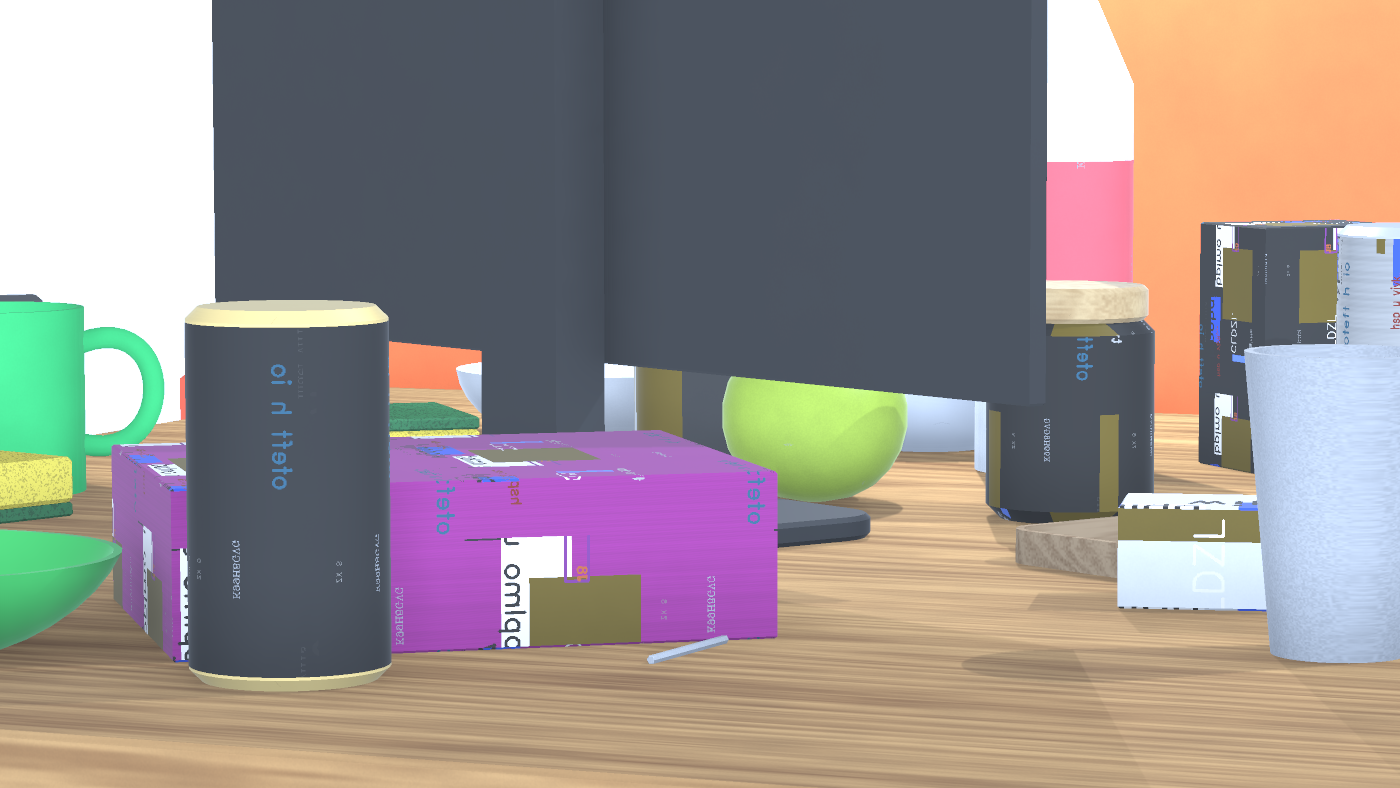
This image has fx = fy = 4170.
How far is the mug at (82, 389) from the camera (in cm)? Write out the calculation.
Physical size ≈ 8.6 cm
Edges: (82, 305), (82, 491)
Apparent size = 491 - 305 = 186 px
Depth = focal length · physical size / apparent size = 4170 · 8.6 / 186 = 192.8 cm
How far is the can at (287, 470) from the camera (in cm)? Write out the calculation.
Physical size ≈ 12.5 cm
Edges: (286, 300), (290, 690)
Apparent size = √((290 - 286)² + (690 - 300)²) = 390 px
Depth = focal length · physical size / apparent size = 4170 · 12.5 / 390 = 133.7 cm
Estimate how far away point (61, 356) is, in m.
1.907
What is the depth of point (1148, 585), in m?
1.524
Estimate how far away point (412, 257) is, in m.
1.867
